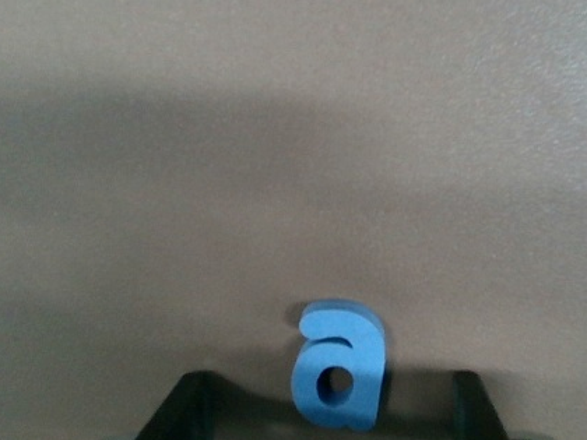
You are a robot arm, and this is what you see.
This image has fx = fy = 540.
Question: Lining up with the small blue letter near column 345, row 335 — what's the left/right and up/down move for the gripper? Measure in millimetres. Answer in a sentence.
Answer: Centering the claw on the small blue letter near column 345, row 335 means moving it 5 mm right and 24 mm up.

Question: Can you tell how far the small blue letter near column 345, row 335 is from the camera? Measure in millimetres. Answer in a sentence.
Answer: The camera is separated from the small blue letter near column 345, row 335 by 142 mm.

